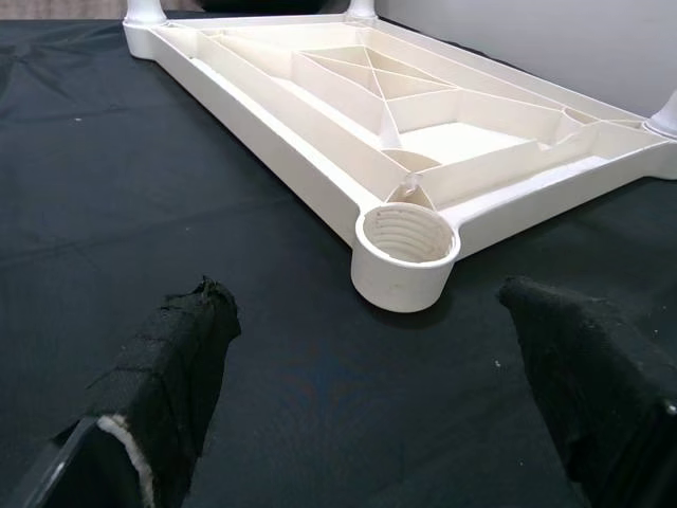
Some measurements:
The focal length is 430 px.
(1) What's the depth to pixel <234, 240> (mm)? Return JSON.
Solution: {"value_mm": 243}
(2) Is it pixel <160, 87> or the empty round leg socket located at <405, 234> that's closer to the camera? Return JSON.
Solution: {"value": "empty round leg socket located at <405, 234>"}
(3) Report the depth value at pixel <457, 146>. Give it in mm. Return JSON.
Solution: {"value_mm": 377}
